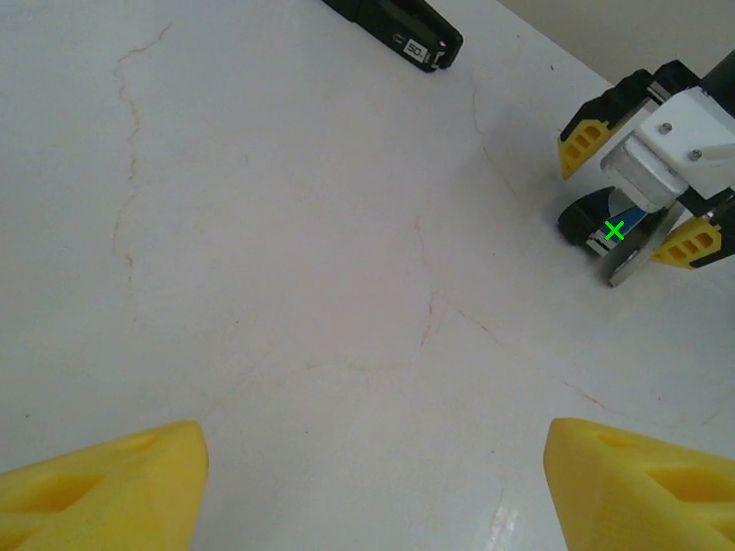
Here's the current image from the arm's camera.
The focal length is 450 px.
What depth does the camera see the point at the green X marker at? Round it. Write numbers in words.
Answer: Thirty-one centimetres
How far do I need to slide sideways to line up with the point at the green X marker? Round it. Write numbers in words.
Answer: Right seventeen centimetres
